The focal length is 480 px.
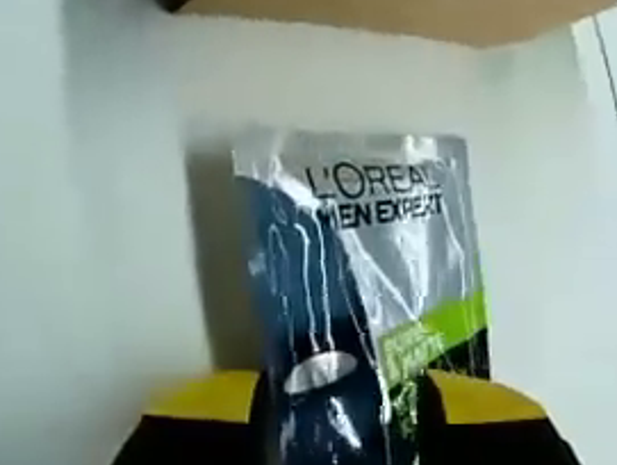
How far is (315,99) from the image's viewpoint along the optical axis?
15.2cm

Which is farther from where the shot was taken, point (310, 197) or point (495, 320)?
point (495, 320)

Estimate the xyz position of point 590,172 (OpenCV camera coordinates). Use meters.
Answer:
(0.195, -0.036, 0.290)

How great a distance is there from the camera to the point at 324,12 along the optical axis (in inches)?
5.44

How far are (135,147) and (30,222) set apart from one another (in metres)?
0.035

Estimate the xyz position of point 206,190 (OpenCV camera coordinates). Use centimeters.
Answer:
(-2.8, -1.1, 13.1)

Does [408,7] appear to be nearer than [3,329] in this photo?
No

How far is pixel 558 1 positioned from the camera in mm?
146

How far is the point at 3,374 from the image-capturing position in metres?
0.098

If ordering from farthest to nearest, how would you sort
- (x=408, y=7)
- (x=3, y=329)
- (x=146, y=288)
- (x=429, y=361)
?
(x=429, y=361) → (x=408, y=7) → (x=146, y=288) → (x=3, y=329)

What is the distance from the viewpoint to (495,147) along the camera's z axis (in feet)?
0.701

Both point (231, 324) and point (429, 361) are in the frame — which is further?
point (429, 361)

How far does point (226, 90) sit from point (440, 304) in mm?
106

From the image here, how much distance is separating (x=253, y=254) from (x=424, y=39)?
0.122 metres

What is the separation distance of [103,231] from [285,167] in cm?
5.4

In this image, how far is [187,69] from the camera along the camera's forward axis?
0.418 ft

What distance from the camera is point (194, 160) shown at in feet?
0.422

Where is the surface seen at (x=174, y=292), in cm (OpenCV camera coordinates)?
(-3.6, 1.7, 12.7)

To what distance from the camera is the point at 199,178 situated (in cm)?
13.0

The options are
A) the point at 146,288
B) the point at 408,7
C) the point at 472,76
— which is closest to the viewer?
the point at 146,288

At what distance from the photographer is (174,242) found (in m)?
0.127

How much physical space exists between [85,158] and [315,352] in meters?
0.083

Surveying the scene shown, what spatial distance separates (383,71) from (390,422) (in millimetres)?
126
